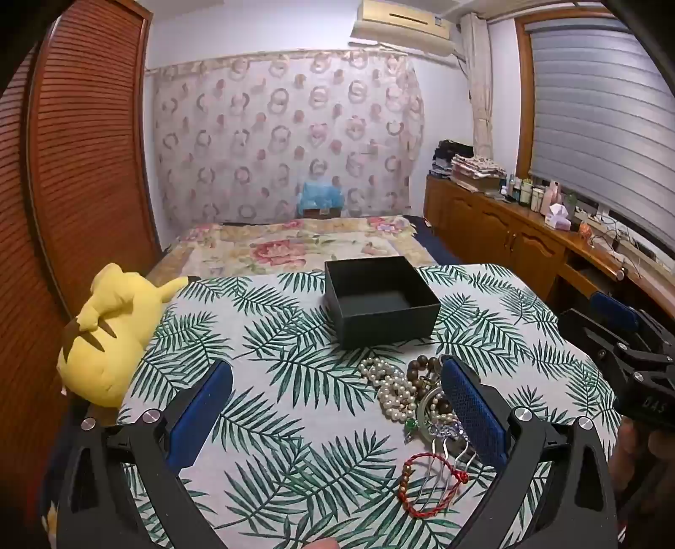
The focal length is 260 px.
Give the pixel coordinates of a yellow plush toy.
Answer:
(110,330)

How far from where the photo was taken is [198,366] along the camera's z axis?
282 mm

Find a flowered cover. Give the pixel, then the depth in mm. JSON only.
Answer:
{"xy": [295, 245], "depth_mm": 1273}

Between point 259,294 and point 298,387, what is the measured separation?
192mm

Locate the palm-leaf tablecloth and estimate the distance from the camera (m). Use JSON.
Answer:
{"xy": [295, 414], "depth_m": 0.241}

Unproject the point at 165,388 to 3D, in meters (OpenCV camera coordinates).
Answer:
(-0.209, 0.123, 0.247)

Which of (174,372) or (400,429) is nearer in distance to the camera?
(400,429)

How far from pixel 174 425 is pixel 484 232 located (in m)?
1.84

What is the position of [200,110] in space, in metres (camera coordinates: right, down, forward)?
(-1.104, -1.423, 1.513)

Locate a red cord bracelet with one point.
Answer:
[430, 485]

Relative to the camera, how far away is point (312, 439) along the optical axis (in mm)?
219

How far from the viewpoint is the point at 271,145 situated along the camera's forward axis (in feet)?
5.97

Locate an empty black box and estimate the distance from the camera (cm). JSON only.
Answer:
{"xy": [379, 300], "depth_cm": 40.2}

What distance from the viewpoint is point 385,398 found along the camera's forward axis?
24.6 centimetres

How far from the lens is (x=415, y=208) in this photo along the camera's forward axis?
2303 mm

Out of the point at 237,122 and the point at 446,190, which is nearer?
the point at 237,122

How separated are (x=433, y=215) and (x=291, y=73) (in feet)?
5.71

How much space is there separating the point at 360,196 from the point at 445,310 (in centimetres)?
195.2

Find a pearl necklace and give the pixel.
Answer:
(392, 388)

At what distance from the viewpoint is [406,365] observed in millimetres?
297

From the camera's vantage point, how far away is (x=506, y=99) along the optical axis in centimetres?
134.4

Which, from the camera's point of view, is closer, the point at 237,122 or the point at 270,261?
the point at 270,261

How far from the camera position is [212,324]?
1.141ft
